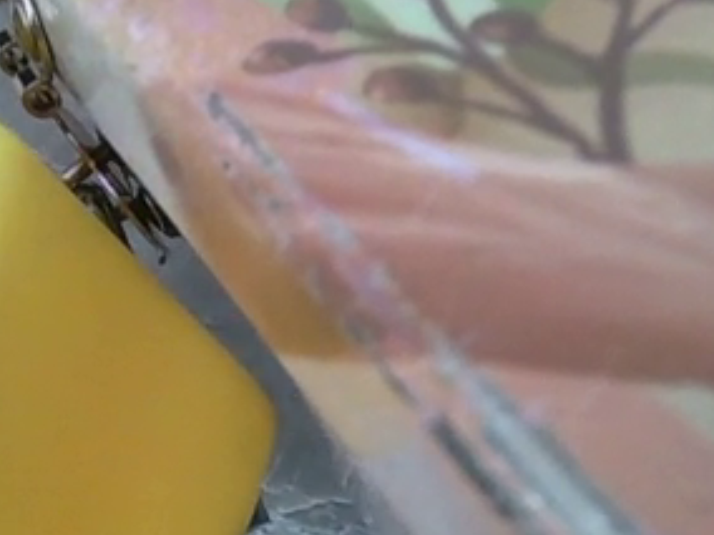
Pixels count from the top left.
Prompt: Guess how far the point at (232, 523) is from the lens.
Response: 8.6 cm.

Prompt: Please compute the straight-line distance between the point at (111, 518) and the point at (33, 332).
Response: 1.7 cm.

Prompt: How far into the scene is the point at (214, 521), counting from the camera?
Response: 8.5 cm.

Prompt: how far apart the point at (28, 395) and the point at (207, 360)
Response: 1.8 cm.

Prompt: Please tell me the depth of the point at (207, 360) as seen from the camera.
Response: 8.4 cm.

